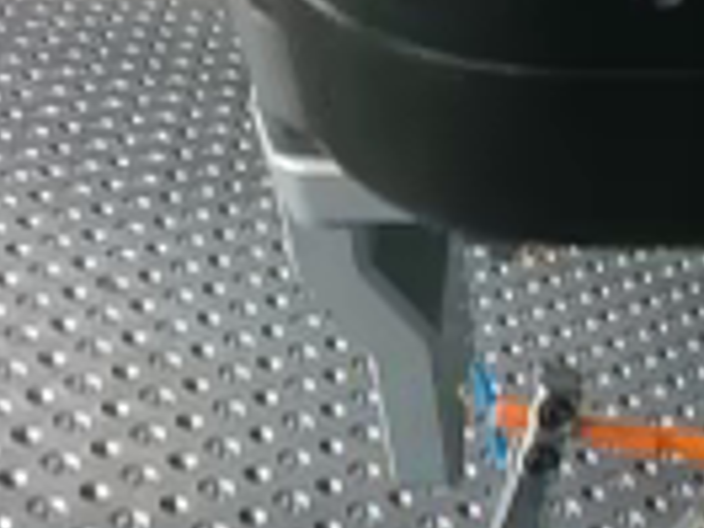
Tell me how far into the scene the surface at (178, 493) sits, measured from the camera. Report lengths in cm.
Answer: Its depth is about 44.1 cm.
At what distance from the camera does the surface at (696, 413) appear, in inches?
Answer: Estimated at 21.2 in.
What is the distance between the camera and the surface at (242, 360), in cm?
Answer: It's 50.6 cm away.
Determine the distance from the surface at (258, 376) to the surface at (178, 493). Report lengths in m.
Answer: Looks like 0.069 m.
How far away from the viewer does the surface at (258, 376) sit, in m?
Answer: 0.502 m.
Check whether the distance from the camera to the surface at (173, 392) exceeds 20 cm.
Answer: Yep.
